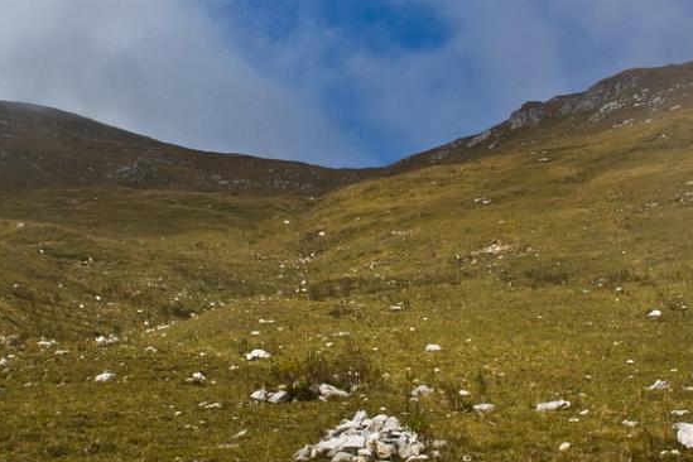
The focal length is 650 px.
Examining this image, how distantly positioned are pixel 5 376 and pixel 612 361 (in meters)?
21.9

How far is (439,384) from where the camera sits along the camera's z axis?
22.0 m

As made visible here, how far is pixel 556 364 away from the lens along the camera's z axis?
24.0 metres

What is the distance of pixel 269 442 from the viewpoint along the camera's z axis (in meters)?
16.8

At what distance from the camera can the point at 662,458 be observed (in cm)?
1445

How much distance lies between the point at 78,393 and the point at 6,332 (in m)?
14.1

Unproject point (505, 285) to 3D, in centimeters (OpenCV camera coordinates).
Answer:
(1005, 358, 4215)

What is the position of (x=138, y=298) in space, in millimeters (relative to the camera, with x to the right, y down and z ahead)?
(-14568, 4763, 44347)

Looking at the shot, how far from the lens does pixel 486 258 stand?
2058 inches

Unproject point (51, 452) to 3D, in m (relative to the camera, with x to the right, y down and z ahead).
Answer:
(-7.51, 5.64, 15.85)

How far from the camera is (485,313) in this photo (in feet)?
114

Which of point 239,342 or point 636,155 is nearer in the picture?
point 239,342

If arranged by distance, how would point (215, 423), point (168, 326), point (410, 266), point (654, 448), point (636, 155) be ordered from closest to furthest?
1. point (654, 448)
2. point (215, 423)
3. point (168, 326)
4. point (410, 266)
5. point (636, 155)

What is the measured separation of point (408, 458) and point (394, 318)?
65.9ft

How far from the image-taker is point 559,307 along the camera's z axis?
3481 centimetres

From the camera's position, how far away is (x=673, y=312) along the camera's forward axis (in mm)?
31035

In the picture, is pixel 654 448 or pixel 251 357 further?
pixel 251 357

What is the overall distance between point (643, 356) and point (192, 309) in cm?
2954

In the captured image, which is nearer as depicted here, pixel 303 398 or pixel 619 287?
pixel 303 398

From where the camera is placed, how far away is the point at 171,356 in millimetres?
25863

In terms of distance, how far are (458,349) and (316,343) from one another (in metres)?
6.17

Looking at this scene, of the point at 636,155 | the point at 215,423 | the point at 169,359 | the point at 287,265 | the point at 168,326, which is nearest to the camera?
the point at 215,423

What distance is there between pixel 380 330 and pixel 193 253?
126ft
